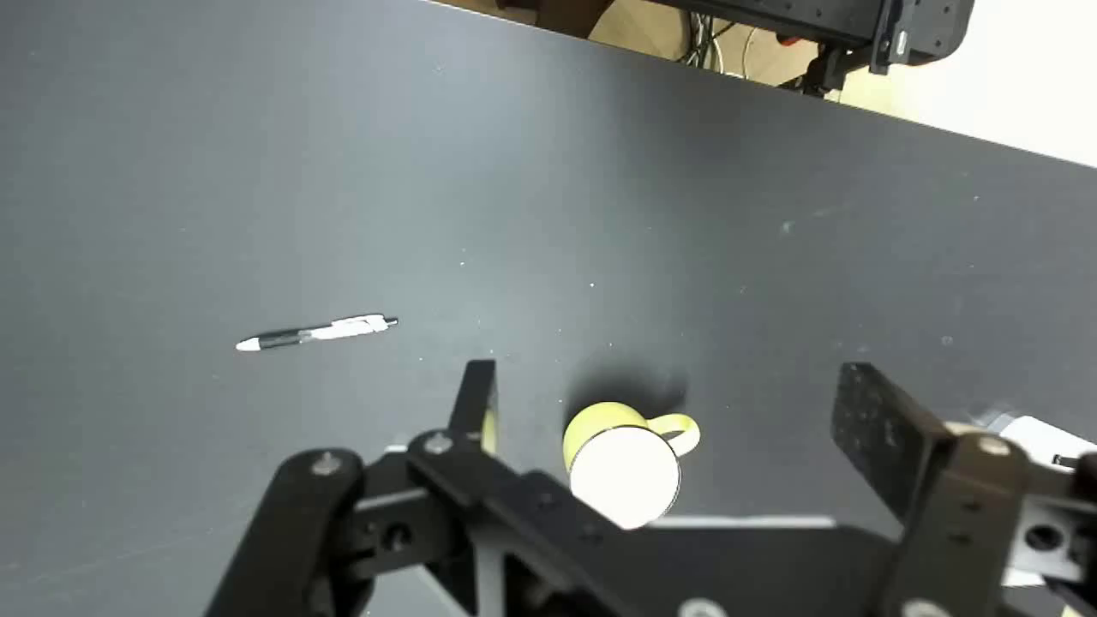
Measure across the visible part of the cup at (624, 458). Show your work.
Actual span ≈ 11.3 cm
Endpoints: (564, 434), (680, 482)
Apparent span = √((680 - 564)² + (482 - 434)²) = 126 px
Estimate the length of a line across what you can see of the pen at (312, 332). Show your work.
Actual span ≈ 14.3 cm
Endpoints: (237, 344), (398, 319)
Apparent span = √((398 - 237)² + (344 - 319)²) = 163 px
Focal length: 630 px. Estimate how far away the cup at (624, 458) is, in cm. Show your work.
Depth = focal length · actual span / apparent span = 630 · 11.3 / 126 = 56.5 cm
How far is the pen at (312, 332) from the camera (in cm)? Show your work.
Depth = focal length · actual span / apparent span = 630 · 14.3 / 163 = 55.3 cm
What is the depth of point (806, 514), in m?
0.654
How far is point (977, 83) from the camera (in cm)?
107.3
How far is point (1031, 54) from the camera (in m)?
1.071
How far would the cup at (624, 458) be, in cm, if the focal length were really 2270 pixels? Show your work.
Depth = focal length · actual span / apparent span = 2270 · 11.3 / 126 = 203.6 cm
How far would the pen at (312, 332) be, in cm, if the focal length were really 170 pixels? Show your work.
Depth = focal length · actual span / apparent span = 170 · 14.3 / 163 = 14.9 cm
